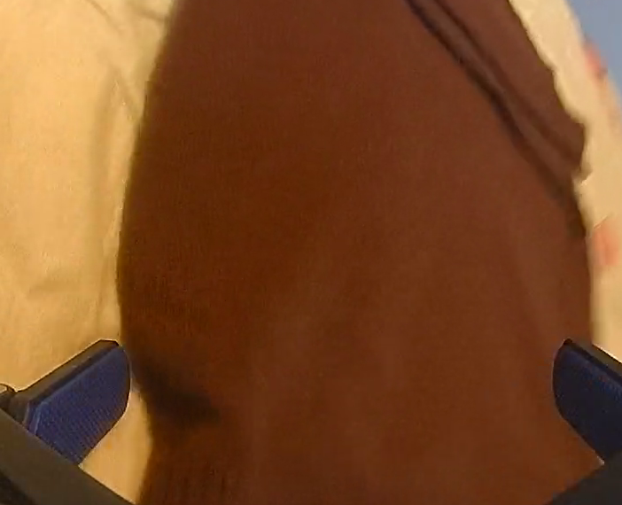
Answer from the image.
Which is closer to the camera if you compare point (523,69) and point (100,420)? point (100,420)
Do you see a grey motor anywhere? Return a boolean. False
